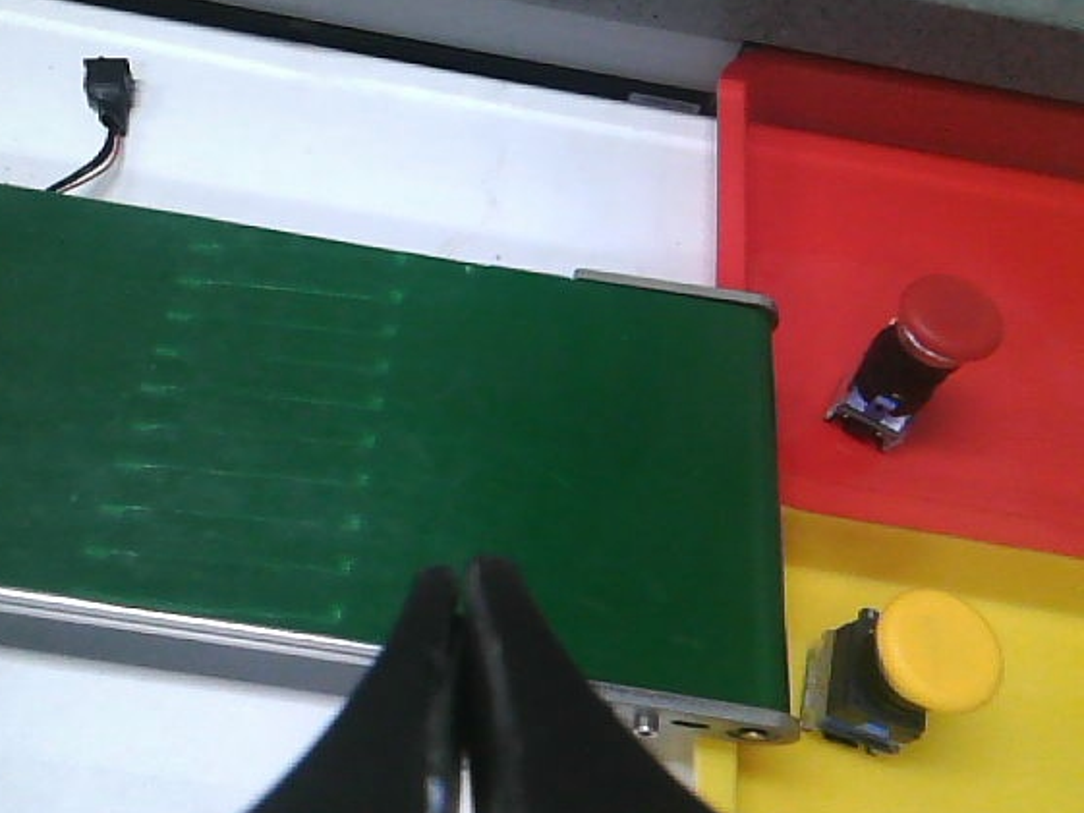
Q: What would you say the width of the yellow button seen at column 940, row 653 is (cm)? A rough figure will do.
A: I'd put it at 4 cm.
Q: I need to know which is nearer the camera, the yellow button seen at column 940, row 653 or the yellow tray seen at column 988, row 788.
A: Pretty sure it's the yellow button.
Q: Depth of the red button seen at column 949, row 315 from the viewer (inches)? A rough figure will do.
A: Looks like 14 in.
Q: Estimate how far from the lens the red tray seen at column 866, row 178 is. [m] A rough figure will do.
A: Estimated at 0.50 m.
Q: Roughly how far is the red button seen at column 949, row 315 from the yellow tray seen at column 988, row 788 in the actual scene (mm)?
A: ~171 mm
